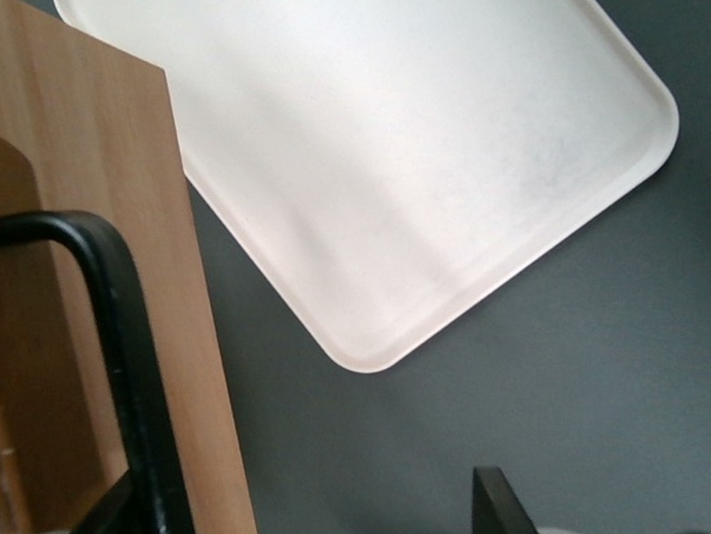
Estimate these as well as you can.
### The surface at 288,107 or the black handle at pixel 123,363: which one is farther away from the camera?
The surface at 288,107.

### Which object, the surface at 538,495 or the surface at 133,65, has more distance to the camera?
The surface at 538,495.

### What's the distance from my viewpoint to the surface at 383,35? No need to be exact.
0.35 m.

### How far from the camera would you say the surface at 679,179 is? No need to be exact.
0.33 m.

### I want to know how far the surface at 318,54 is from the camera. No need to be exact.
0.36 m.

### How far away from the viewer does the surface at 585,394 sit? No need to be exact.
0.35 m.

